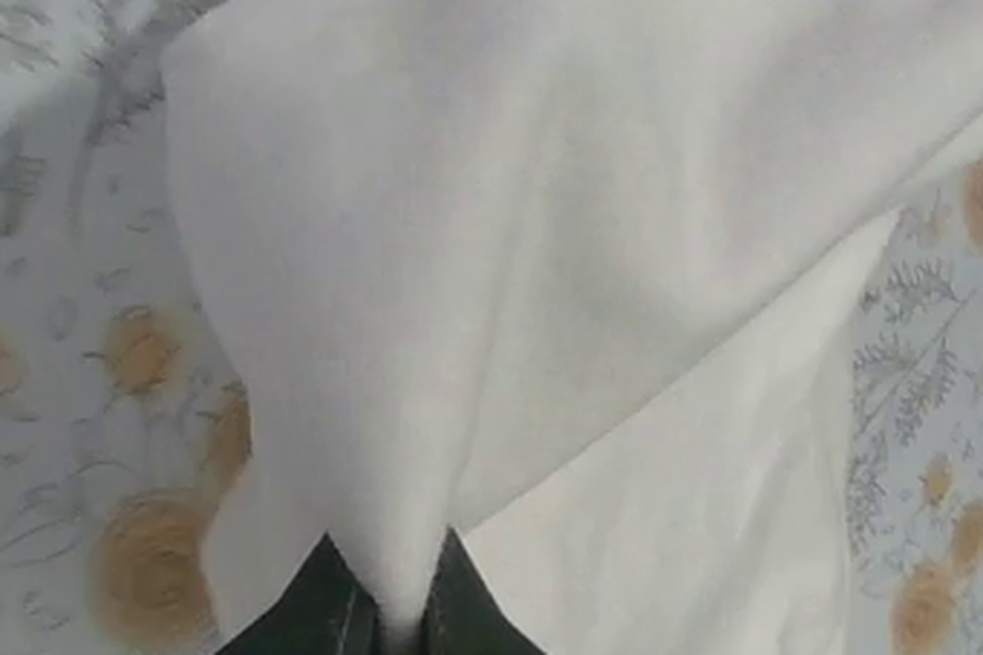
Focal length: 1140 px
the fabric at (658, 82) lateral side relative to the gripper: right
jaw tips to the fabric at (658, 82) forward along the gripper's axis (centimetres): 8.6
